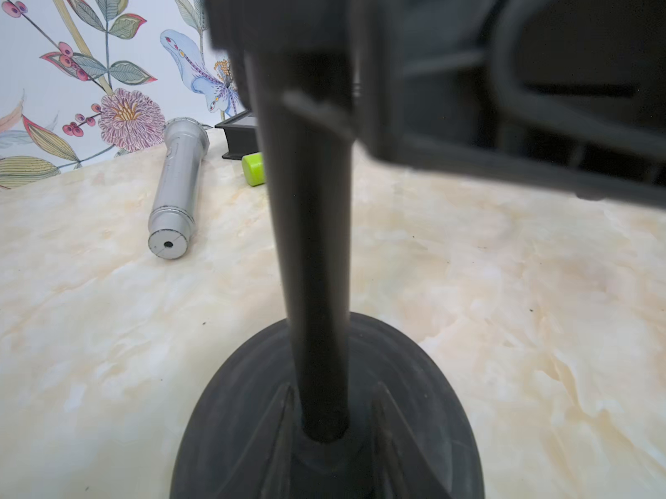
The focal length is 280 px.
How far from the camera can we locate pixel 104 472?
113mm

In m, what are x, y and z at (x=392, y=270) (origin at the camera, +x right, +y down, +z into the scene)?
(0.042, 0.014, 0.198)

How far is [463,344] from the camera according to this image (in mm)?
153

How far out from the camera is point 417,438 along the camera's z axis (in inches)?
3.75

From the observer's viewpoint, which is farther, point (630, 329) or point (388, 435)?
point (630, 329)

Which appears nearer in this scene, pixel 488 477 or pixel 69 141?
pixel 488 477

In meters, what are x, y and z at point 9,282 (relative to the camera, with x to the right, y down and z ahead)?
(-0.229, 0.022, 0.199)

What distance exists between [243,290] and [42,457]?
0.107 meters

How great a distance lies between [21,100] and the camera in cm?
32.2

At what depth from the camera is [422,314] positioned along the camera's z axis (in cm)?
16.9

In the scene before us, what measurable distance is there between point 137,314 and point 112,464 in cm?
7.9

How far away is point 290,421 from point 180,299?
0.130 m

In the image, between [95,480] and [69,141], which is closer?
[95,480]

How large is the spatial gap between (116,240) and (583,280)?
0.354 meters

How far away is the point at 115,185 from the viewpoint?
0.323 m

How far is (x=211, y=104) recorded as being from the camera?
0.518m

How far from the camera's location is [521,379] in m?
0.138

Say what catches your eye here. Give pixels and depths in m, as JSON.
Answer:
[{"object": "small green cylinder", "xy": [253, 169], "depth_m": 0.290}, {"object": "silver microphone", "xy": [176, 181], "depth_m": 0.247}]
